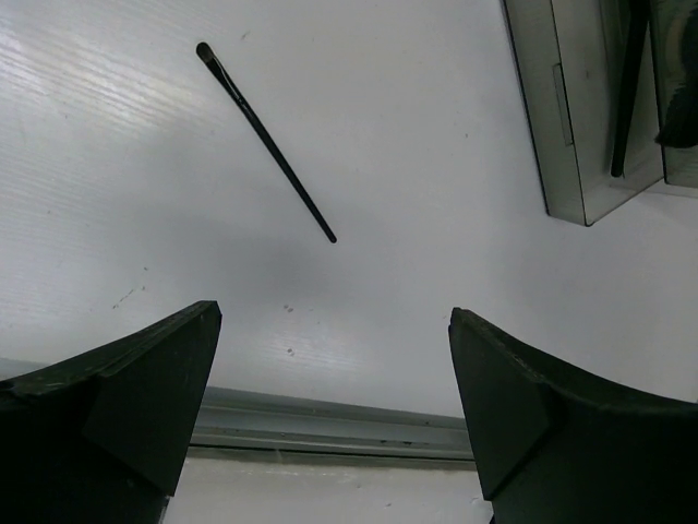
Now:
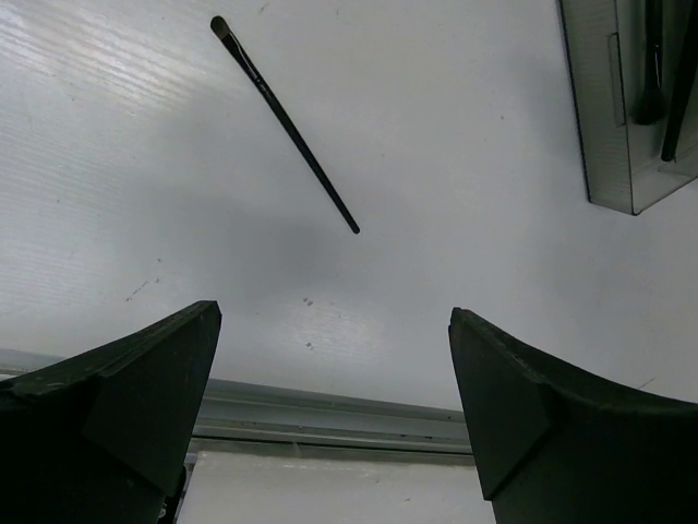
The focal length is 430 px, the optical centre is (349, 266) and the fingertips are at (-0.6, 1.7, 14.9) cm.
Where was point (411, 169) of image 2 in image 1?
[384, 184]
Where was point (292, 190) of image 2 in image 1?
[273, 203]
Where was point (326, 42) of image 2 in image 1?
[303, 66]
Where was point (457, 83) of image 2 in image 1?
[424, 104]
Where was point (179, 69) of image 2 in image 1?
[166, 90]
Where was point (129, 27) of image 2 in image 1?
[120, 52]
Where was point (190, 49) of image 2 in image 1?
[176, 72]
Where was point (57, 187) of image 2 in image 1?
[48, 199]
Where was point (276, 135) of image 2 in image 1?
[256, 151]
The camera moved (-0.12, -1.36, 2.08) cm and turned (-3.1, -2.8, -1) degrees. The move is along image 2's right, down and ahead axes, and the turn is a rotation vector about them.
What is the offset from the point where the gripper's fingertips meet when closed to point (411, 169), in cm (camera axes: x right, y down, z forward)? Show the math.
Match in image 1: (384, 184)
Lens distortion: small
With the camera's turn undone = (384, 184) rotated by (3.1, 2.8, 1) degrees = (407, 160)
Shift in y = 160 - 169 = -9 px, too small to triangulate
Depth ~ 34.4 cm
Right of the camera = (x - centre x) * depth / focal length = (411 - 349) * 34.4 / 430 = 5.0 cm
Down from the camera = (y - centre y) * depth / focal length = (169 - 266) * 34.4 / 430 = -7.8 cm
From the fingertips = (right, down, depth) - fingertips = (5.0, -7.8, 34.4) - (-0.6, 1.7, 14.9) = (5.6, -9.5, 19.5) cm
Would the fingertips close on that exact spot? no
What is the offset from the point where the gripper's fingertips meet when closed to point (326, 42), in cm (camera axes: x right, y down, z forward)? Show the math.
Match in image 1: (303, 66)
Lens distortion: small
With the camera's turn undone = (303, 66) rotated by (3.1, 2.8, 1) degrees = (327, 37)
Shift in y = 37 - 42 = -5 px, too small to triangulate
Depth ~ 29.2 cm
Right of the camera = (x - centre x) * depth / focal length = (326 - 349) * 29.2 / 430 = -1.6 cm
Down from the camera = (y - centre y) * depth / focal length = (42 - 266) * 29.2 / 430 = -15.2 cm
From the fingertips = (right, down, depth) - fingertips = (-1.6, -15.2, 29.2) - (-0.6, 1.7, 14.9) = (-1.0, -16.9, 14.3) cm
Would the fingertips close on that exact spot? no
